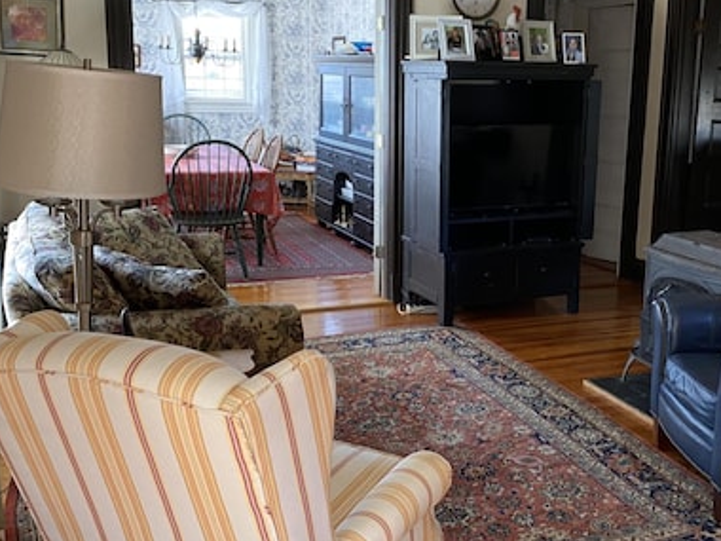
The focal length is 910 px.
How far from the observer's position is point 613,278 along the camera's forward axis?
6.94 meters

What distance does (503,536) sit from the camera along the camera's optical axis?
120 inches

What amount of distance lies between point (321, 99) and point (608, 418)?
5.68 meters

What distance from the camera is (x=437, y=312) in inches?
227

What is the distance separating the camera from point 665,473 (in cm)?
349

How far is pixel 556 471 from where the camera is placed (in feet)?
11.6

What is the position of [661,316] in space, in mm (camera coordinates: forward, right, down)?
(3549, 1200, 182)

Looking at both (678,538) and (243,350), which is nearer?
(678,538)

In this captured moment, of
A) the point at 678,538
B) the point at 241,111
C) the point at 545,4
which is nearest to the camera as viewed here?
the point at 678,538

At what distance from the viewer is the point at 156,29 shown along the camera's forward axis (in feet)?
32.0

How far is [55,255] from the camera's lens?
3422mm

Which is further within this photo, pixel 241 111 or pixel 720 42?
pixel 241 111

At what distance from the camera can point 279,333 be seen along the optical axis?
3631 mm

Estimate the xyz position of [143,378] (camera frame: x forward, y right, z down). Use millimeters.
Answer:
(1590, -364, 183)

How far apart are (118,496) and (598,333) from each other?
13.6 ft

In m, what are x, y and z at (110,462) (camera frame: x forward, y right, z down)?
(1.72, -0.45, 0.35)

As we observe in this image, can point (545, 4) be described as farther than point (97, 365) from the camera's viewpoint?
Yes

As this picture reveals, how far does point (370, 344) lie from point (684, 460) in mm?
2020

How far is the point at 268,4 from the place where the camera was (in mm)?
10055

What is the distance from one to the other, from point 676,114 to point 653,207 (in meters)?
0.70

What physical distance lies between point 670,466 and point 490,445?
736 millimetres

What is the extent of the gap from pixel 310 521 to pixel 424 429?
2.26 meters

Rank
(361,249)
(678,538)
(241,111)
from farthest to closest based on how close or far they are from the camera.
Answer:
(241,111), (361,249), (678,538)
